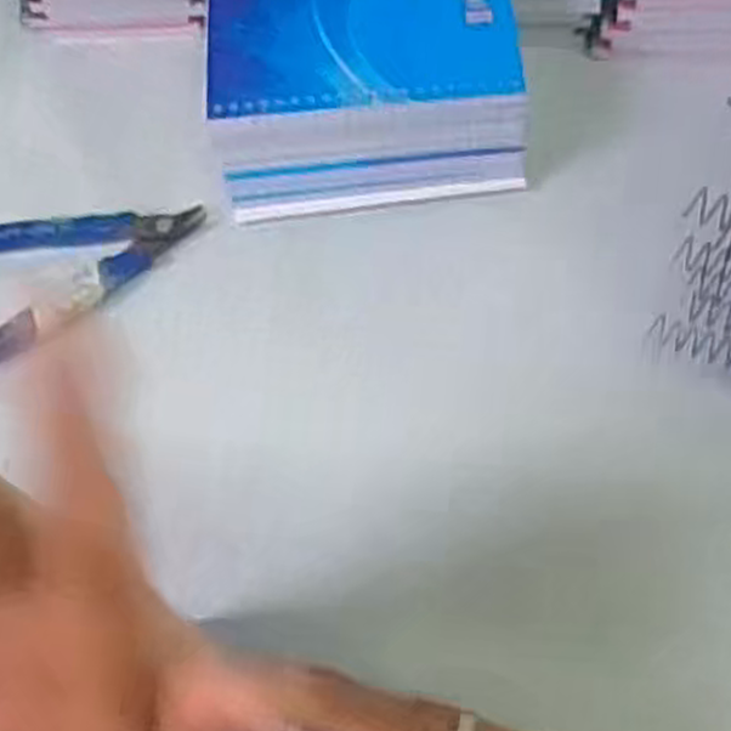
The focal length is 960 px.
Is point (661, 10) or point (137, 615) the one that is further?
point (661, 10)

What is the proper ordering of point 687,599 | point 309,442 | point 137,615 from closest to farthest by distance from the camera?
point 137,615
point 687,599
point 309,442

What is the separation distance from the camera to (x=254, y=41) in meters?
0.41

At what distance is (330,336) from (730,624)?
19.6 cm

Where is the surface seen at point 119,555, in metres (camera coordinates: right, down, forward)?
(-0.048, 0.037, 0.185)

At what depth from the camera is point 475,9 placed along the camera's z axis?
42.0 centimetres

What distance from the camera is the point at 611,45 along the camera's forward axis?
468 mm

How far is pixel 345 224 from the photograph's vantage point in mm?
441

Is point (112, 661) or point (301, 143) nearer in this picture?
point (112, 661)

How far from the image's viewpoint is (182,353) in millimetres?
402

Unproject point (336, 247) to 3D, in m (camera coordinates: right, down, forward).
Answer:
(-0.013, -0.053, 0.435)

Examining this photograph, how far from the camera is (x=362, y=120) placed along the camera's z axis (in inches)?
15.93

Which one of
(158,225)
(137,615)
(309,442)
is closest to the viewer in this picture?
(137,615)

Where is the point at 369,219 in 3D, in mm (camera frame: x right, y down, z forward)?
(2, -66, 441)

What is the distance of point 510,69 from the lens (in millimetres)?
404

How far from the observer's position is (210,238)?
1.420ft

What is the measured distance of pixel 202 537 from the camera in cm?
36.0

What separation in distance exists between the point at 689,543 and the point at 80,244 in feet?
0.94

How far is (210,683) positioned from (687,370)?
246 mm

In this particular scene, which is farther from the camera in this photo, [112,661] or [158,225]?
[158,225]

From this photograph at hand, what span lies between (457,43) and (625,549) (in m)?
0.22

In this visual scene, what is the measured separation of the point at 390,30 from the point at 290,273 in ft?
0.36
